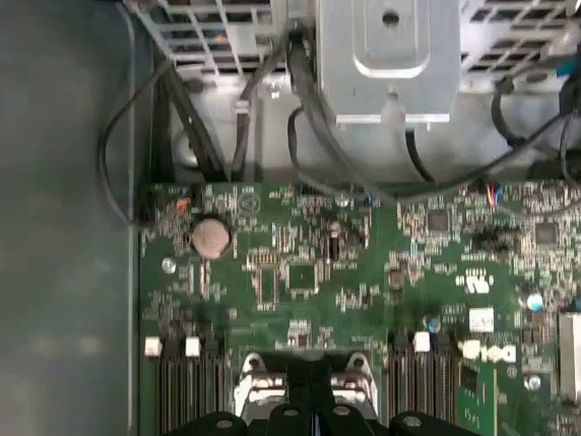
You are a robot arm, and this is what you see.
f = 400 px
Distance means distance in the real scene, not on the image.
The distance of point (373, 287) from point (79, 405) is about 15 cm.
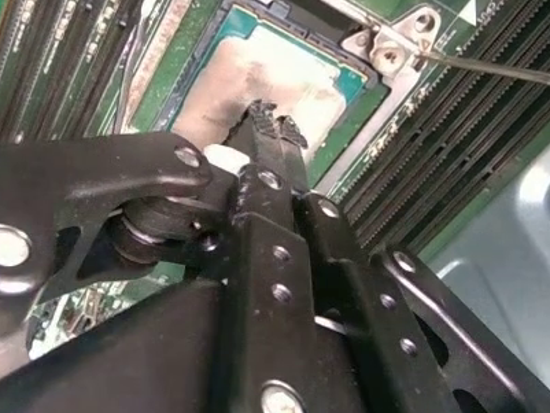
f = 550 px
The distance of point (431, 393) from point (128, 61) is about 12 cm.
